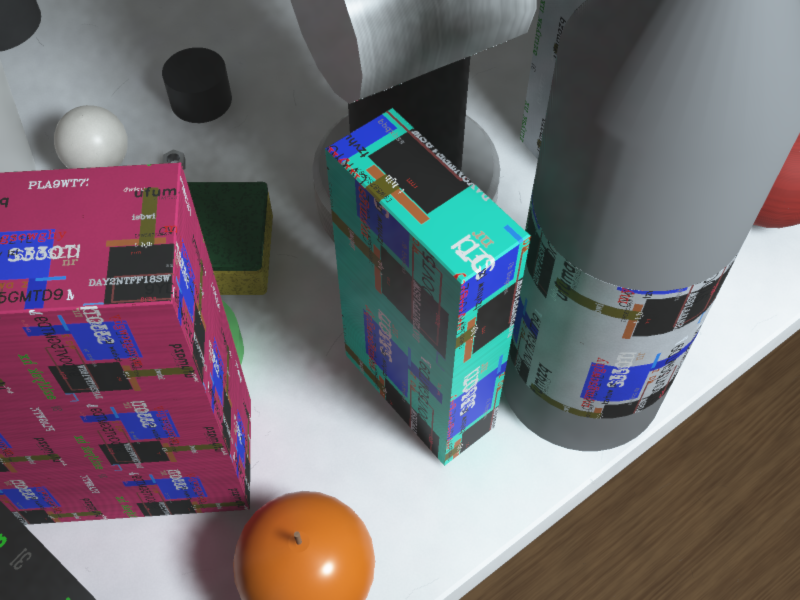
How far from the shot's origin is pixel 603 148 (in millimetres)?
328

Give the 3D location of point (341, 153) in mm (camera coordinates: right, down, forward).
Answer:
(-23, -58, 392)

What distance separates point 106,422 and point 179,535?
0.11 meters

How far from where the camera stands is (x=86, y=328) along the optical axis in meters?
0.34

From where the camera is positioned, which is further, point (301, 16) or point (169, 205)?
point (301, 16)

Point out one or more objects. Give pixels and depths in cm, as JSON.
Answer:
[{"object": "ball", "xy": [90, 138], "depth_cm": 57.6}, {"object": "box", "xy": [423, 281], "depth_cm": 38.9}]

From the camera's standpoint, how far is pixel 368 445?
51.3cm

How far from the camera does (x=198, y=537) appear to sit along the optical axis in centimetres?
48.8

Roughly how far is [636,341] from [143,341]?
7.91 inches

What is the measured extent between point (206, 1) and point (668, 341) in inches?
17.13

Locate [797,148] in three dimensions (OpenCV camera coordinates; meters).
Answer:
(0.216, -0.082, 0.535)

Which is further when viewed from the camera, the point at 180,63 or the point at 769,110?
the point at 180,63

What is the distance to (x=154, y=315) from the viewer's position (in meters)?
0.33

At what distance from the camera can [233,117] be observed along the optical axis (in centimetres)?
63.5

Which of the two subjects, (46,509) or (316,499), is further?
(46,509)

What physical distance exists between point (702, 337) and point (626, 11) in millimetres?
281

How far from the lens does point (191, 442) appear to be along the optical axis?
1.383 feet

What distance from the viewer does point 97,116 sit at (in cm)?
58.1
